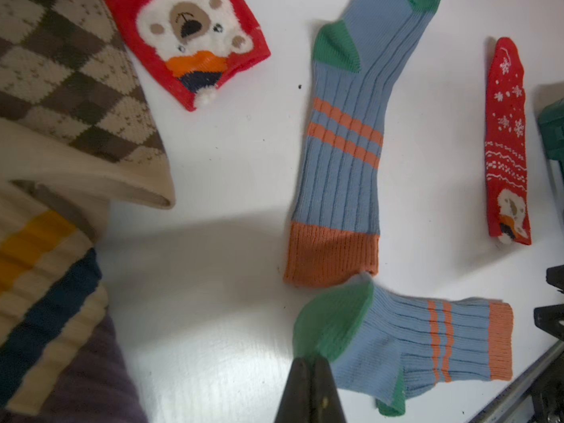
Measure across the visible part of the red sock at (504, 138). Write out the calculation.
Real size ≈ 23.7 cm
Edge pixels: (501, 38), (509, 242)
Apparent size = √((509 − 501)² + (242 − 38)²) = 204 px
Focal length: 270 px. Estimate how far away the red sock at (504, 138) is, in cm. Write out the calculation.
Distance = focal length × real size / apparent size = 270 × 23.7 / 204 = 31.4 cm
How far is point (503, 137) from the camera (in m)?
0.323
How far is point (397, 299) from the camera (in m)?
0.232
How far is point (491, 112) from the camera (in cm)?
32.3
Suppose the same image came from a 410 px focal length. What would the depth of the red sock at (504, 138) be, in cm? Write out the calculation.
Distance = focal length × real size / apparent size = 410 × 23.7 / 204 = 47.6 cm
